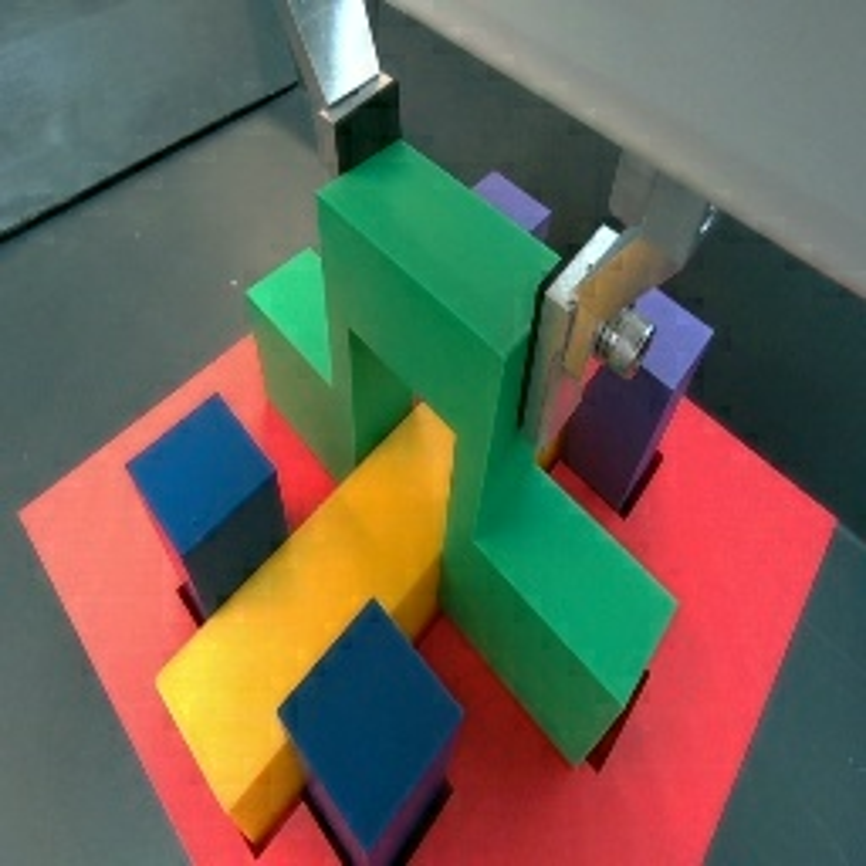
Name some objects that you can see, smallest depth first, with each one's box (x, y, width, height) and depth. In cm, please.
- blue block: [277, 602, 186, 264], 11.5 cm
- blue block: [129, 396, 159, 220], 14.0 cm
- yellow rectangular block: [156, 406, 297, 436], 16.7 cm
- purple block: [562, 288, 152, 223], 19.1 cm
- red square board: [20, 338, 816, 528], 20.4 cm
- purple block: [474, 173, 77, 67], 21.0 cm

